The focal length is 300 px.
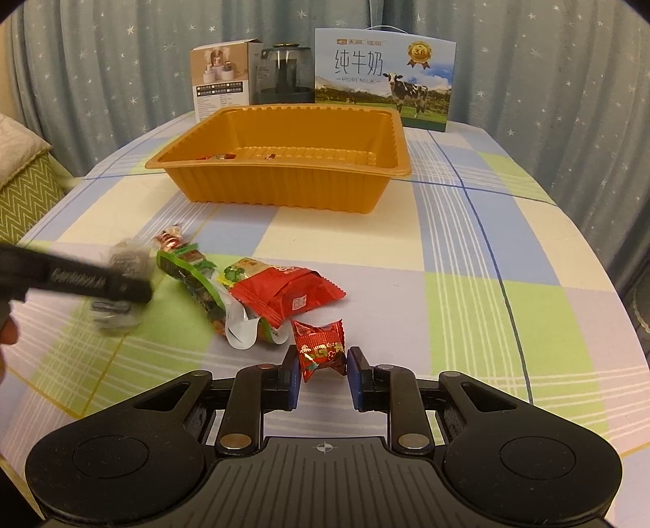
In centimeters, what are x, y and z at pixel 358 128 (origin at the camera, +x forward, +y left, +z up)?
(39.0, -4.7, 21.6)

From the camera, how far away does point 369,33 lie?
42.7 cm

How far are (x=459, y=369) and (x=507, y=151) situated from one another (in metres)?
0.813

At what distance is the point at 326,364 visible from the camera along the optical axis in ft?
0.451

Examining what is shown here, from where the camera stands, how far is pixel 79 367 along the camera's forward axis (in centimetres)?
16.6

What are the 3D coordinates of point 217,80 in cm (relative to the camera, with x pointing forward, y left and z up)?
(51.4, 22.9, 42.5)

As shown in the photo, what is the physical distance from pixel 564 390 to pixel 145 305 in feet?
1.051

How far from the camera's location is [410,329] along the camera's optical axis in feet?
0.665

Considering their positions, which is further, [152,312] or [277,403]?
[152,312]

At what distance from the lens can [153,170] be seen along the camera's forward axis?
0.403 m

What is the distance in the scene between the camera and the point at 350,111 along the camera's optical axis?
37.8cm

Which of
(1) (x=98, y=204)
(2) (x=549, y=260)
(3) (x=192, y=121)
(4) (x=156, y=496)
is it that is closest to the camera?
(4) (x=156, y=496)

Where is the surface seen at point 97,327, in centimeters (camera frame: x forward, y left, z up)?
(19.4, 18.5, -3.9)

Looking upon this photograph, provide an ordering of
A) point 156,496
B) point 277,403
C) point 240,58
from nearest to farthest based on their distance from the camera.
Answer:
point 156,496
point 277,403
point 240,58

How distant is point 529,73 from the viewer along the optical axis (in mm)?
525

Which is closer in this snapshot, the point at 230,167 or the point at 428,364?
the point at 428,364

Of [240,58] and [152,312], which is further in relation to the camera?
[240,58]

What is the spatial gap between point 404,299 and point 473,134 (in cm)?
55.2

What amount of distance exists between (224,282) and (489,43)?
0.826m

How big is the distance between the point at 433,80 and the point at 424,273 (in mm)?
466

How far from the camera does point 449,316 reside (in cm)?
21.0

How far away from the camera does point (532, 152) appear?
0.677 metres

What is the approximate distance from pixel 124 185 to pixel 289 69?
378 mm
